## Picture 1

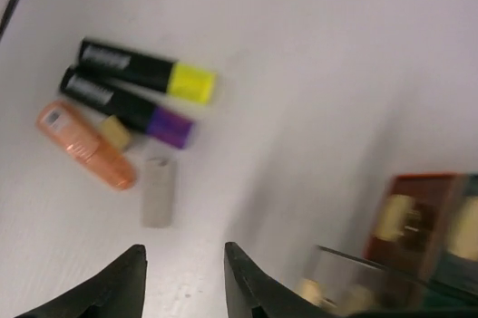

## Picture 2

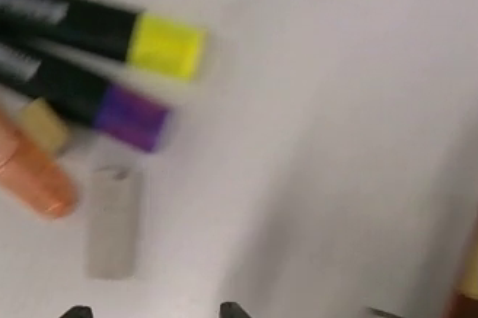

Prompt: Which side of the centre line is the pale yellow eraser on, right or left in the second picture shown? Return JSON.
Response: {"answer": "left"}

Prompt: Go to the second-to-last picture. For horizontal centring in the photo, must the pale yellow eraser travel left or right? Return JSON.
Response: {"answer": "right"}

